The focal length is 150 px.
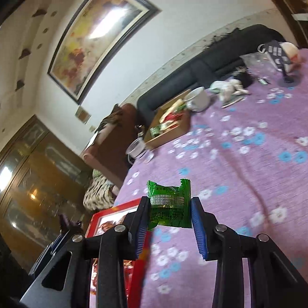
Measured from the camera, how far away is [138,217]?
0.089 metres

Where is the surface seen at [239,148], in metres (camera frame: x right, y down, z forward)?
(0.165, -0.013, 0.248)

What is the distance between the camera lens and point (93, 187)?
2519 mm

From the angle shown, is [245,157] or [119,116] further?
[119,116]

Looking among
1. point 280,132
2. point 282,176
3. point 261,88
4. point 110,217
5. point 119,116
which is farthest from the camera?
point 119,116

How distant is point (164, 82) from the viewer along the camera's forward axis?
57.45 inches

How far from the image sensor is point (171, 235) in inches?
9.25

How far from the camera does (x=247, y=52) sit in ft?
2.817

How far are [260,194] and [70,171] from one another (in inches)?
136.79

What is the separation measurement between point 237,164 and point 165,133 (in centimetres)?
29.2

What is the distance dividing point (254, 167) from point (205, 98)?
33.2 centimetres

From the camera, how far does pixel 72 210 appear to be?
262.1 centimetres

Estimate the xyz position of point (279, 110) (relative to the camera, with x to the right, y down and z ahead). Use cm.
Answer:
(26.5, -10.1, 21.8)

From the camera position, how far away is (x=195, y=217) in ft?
0.300

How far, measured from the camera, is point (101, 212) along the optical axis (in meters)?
0.455

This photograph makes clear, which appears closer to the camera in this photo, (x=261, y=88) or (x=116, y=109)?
(x=261, y=88)

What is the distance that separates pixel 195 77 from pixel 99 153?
1.179 m
